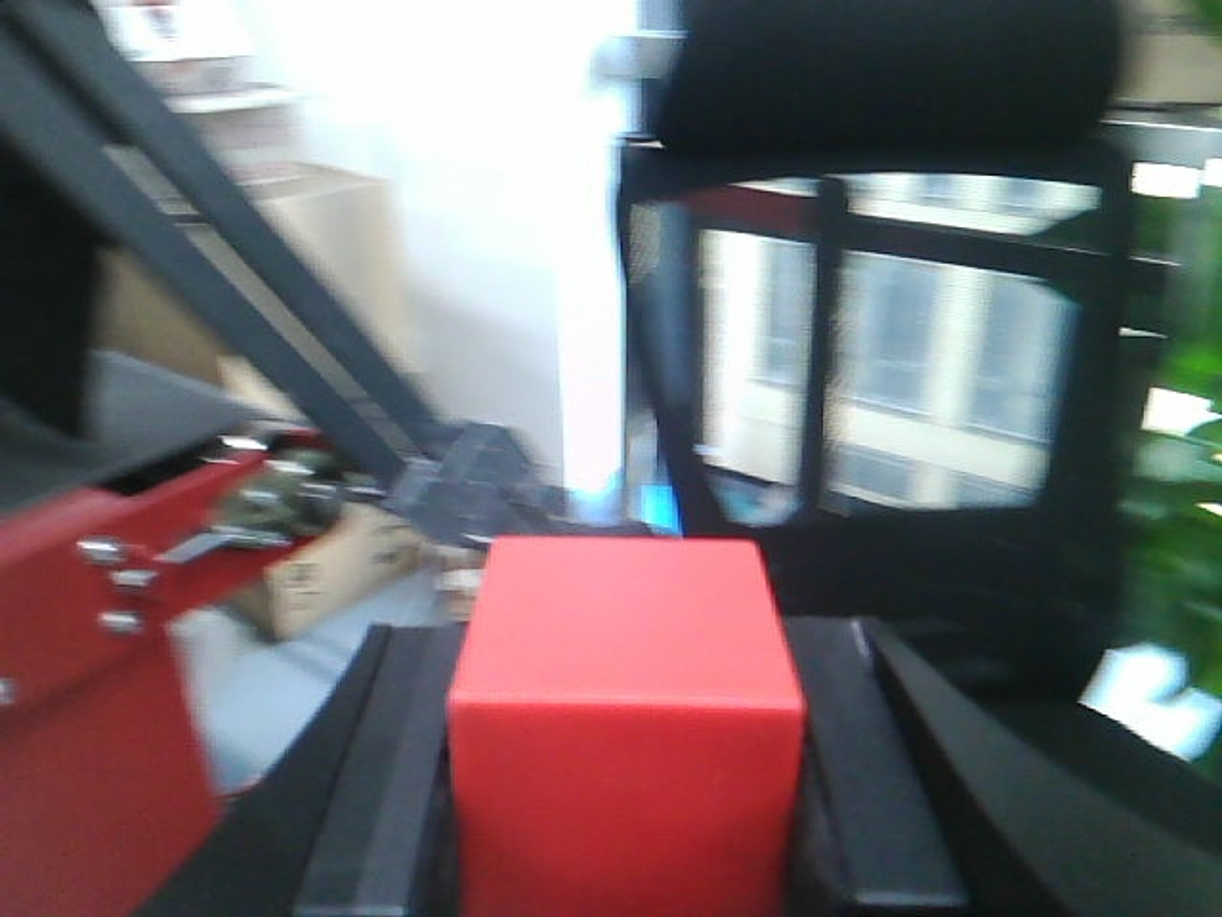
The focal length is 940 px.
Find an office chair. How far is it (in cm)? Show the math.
Position in the image: (879, 79)
Opposite edges: (629, 346), (1119, 346)
Size in the image = 1119 - 629 = 490 px
Physical size ≈ 41.9 cm
Depth = focal length * physical size / size in the image = 940 * 41.9 / 490 = 80.4 cm
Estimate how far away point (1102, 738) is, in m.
0.878
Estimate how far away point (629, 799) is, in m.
0.084
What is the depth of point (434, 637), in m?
0.110
